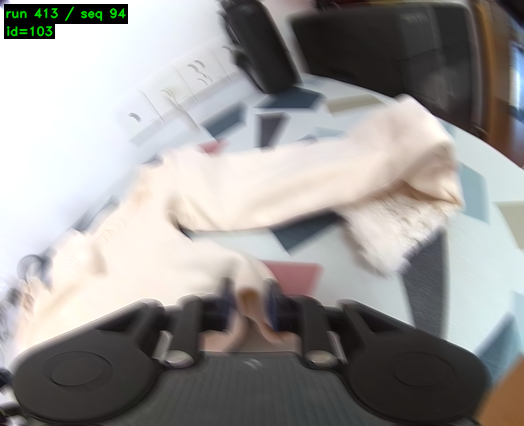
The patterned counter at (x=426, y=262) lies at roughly 14 centimeters from the camera.
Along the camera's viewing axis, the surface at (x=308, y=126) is 32 centimeters out.
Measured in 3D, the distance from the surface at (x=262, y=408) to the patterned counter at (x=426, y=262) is 16 centimeters.
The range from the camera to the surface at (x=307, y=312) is 8 centimeters.
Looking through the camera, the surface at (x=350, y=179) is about 16 centimeters away.
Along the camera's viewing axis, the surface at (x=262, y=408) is 4 centimeters out.
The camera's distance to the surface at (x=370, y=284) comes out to 15 centimeters.
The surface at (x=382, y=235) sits 15 centimeters from the camera.
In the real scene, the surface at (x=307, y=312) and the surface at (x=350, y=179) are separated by 11 centimeters, point to point.
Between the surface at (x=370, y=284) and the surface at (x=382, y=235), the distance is 4 centimeters.
